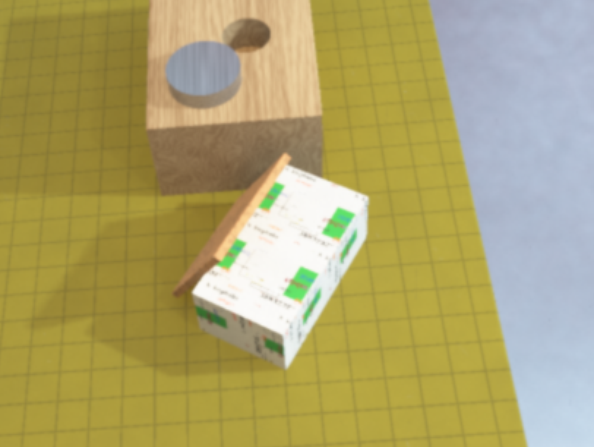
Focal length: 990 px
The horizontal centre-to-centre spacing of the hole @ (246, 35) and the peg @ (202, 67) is 5.2 centimetres.
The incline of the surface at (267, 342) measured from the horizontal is 90°.
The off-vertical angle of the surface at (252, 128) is 1°.
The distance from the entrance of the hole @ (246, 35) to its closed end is 2.9 centimetres.
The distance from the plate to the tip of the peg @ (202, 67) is 1.4 centimetres.
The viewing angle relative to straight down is 36°.
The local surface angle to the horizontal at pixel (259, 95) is 0°.
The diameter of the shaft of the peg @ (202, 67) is 5.2 centimetres.
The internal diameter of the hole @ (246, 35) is 3.6 centimetres.
